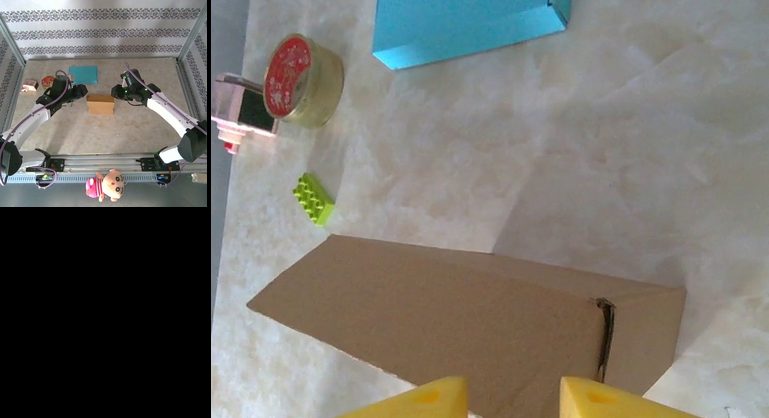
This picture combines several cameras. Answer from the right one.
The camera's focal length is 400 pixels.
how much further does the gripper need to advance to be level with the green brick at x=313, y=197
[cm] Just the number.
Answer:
36.0
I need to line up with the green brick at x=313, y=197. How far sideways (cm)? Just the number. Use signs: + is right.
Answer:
-22.1
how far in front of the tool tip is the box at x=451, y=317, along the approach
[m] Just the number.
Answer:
0.063
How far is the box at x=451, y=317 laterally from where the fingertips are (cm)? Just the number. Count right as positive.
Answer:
-2.4
